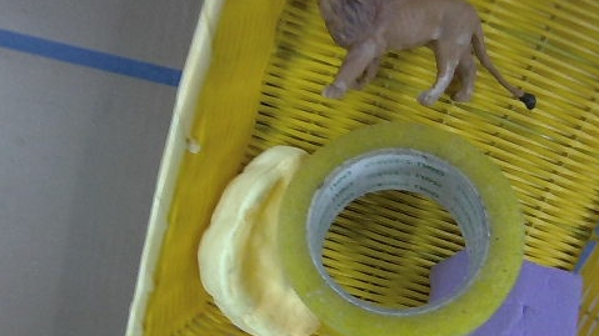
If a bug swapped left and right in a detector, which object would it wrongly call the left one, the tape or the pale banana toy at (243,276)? the tape
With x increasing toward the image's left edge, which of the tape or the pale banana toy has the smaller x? the tape
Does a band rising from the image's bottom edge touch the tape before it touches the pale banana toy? no
